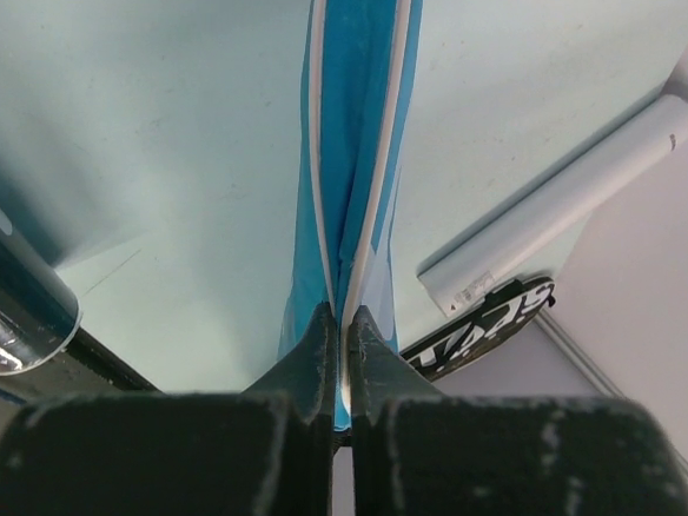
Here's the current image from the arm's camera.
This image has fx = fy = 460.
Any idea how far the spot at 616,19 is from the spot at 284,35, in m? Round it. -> I'd say 0.35 m.
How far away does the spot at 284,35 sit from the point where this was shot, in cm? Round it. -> I'd estimate 28 cm.
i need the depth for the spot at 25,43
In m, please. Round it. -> Estimated at 0.22 m.
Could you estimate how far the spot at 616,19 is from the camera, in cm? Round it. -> The depth is 43 cm.
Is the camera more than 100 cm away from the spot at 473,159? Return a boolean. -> False
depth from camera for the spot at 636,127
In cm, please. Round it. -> Approximately 57 cm.
